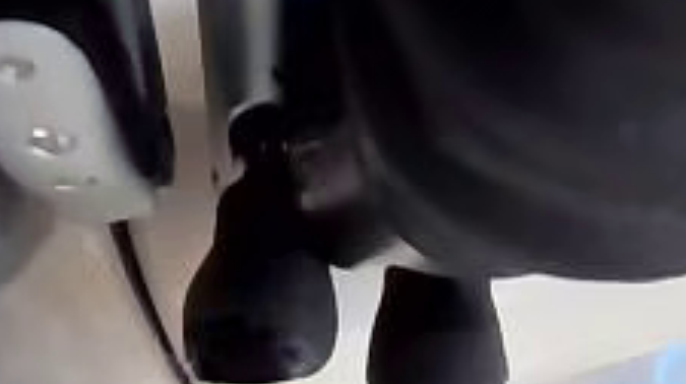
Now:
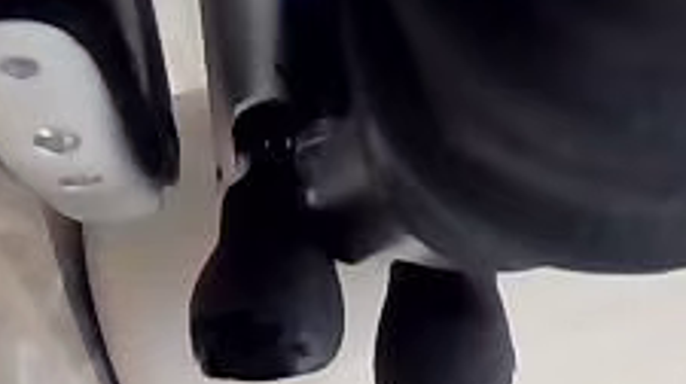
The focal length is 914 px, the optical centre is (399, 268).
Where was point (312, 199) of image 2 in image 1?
on the gripper
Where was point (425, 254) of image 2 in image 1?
on the gripper
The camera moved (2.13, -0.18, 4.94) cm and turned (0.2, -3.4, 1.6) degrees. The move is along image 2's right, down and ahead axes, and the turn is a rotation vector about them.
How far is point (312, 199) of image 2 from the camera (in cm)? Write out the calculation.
Same point in image 1: it moves with the camera, so can't triangulate
Estimated depth ≈ 11.5 cm
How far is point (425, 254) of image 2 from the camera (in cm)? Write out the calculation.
Same point in image 1: it moves with the camera, so can't triangulate
Estimated depth ≈ 11.0 cm
